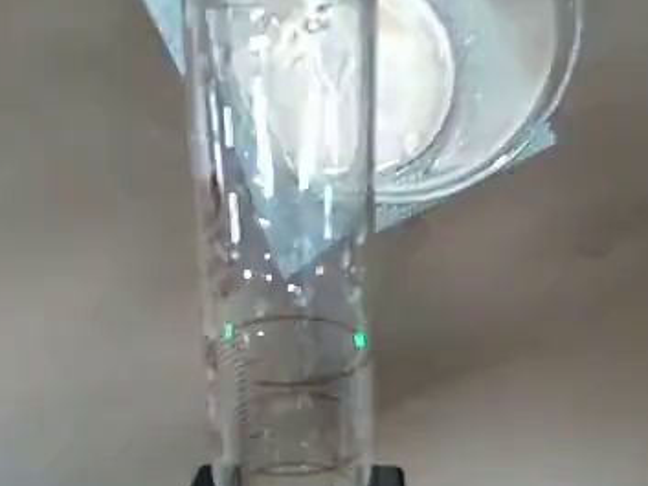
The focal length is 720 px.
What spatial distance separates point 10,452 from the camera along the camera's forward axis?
0.422 metres

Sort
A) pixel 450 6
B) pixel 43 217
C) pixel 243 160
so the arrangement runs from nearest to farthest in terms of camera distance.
pixel 243 160 → pixel 450 6 → pixel 43 217

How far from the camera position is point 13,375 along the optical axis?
1.374 feet

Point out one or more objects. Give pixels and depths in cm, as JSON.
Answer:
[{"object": "graduated cylinder", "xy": [287, 373], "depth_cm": 11.4}]

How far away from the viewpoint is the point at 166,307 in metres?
0.420

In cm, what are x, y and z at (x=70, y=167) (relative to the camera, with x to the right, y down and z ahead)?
(-14.5, -4.3, 41.2)

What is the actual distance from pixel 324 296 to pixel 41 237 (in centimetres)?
34.6

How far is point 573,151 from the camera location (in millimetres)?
423

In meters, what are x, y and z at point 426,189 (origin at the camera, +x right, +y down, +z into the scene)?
(0.042, -0.022, 0.294)

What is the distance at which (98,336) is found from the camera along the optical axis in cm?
41.9

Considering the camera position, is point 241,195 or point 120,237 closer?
point 241,195

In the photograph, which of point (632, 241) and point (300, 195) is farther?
point (632, 241)

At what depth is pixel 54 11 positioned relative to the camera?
0.406 m

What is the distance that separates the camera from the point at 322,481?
12.0cm

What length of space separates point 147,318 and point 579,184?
0.269m

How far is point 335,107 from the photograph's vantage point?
0.105 metres

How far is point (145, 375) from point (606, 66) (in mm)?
329

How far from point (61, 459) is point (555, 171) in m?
0.342
